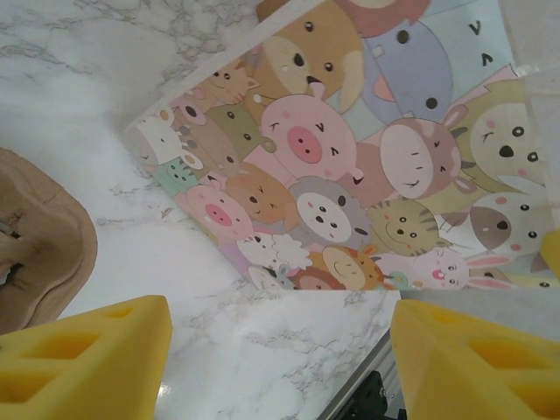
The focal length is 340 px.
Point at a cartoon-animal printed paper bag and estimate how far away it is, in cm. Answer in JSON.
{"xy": [356, 155], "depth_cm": 20.6}
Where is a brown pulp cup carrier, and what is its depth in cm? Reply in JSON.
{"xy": [47, 231], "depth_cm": 21.5}
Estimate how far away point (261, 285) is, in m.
0.369
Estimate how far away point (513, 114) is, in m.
0.160
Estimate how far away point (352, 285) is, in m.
0.295
